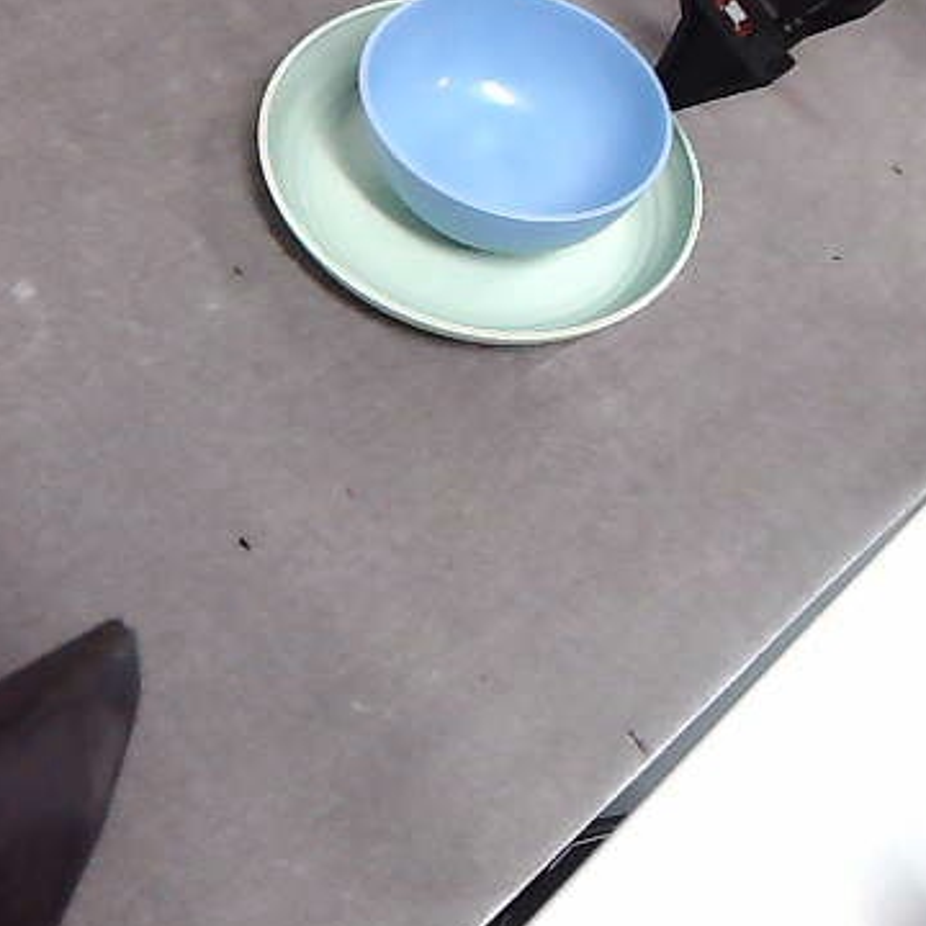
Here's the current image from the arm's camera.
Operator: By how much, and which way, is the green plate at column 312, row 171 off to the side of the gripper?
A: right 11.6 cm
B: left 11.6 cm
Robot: B
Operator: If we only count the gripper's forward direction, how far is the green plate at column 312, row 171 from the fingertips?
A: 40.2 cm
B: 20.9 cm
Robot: A
